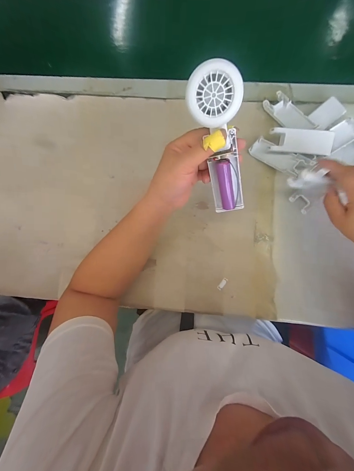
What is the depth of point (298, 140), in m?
0.35
